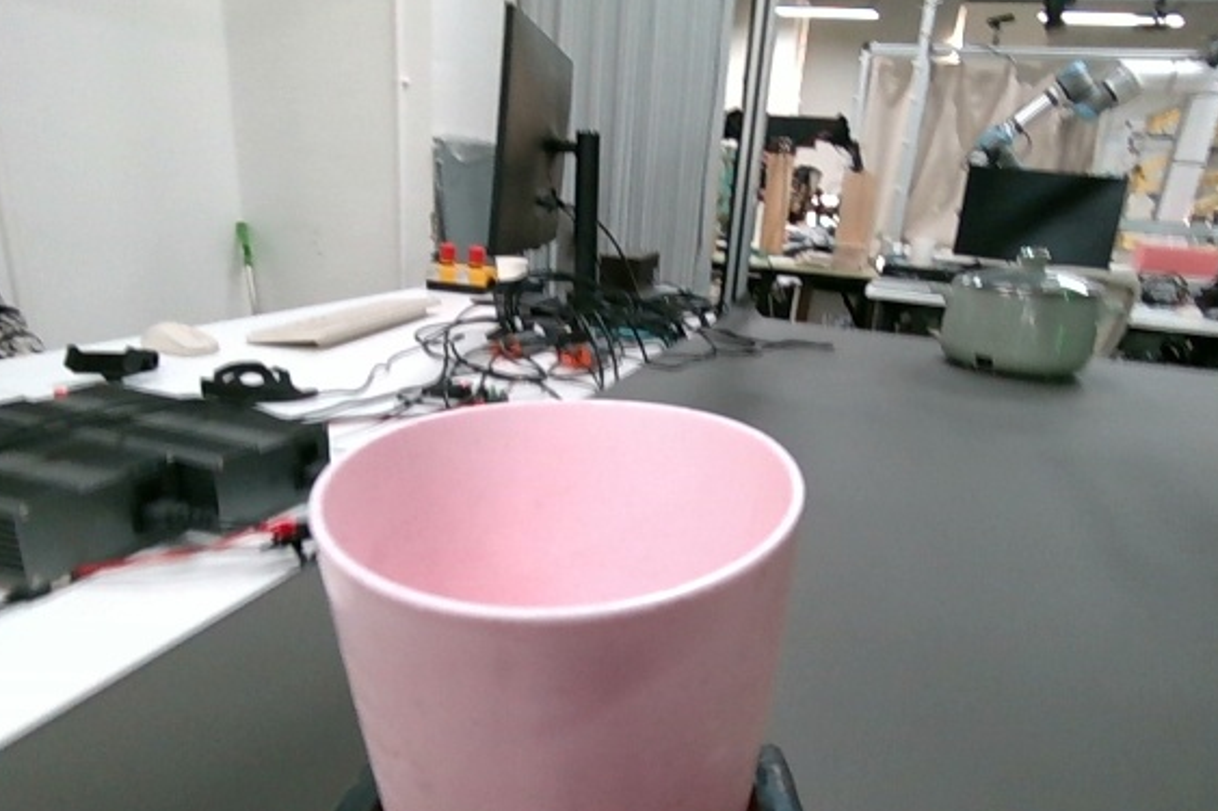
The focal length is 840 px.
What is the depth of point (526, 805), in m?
0.099
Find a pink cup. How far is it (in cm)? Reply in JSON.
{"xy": [554, 578], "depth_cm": 14.9}
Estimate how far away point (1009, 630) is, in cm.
53.9
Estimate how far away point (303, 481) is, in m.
0.649
